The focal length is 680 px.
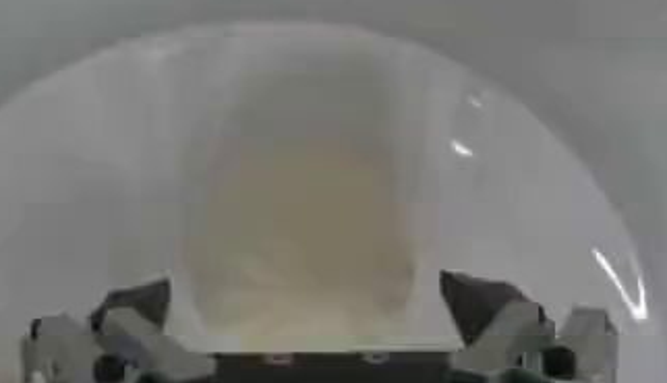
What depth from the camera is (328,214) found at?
0.802ft

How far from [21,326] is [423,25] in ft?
0.579

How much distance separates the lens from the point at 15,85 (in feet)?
0.699

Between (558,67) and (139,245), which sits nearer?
(139,245)

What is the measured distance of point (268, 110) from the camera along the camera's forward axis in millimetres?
229

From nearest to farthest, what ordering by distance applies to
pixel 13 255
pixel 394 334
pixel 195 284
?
pixel 13 255
pixel 195 284
pixel 394 334

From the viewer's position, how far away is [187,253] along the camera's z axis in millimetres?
231

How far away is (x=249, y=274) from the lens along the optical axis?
0.239 m

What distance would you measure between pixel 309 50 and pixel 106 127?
0.071 meters

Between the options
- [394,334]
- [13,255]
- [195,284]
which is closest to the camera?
[13,255]

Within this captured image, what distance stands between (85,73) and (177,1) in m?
0.044

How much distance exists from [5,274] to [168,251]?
0.052 meters

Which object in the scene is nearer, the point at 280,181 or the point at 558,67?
the point at 280,181

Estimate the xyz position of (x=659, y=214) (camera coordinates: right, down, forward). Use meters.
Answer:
(0.135, 0.009, 0.293)

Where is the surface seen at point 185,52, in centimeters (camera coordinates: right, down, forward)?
(-4.8, -4.5, 21.2)

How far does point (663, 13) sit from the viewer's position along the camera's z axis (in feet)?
0.940

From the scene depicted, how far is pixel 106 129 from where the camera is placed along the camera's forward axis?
21.1 centimetres

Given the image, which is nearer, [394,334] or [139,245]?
[139,245]

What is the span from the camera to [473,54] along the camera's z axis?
0.262 meters

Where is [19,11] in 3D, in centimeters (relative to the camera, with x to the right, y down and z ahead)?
(-10.4, -5.9, 21.1)

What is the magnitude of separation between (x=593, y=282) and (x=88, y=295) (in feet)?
0.620

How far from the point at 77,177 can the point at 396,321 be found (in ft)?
0.413

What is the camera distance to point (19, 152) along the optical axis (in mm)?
203
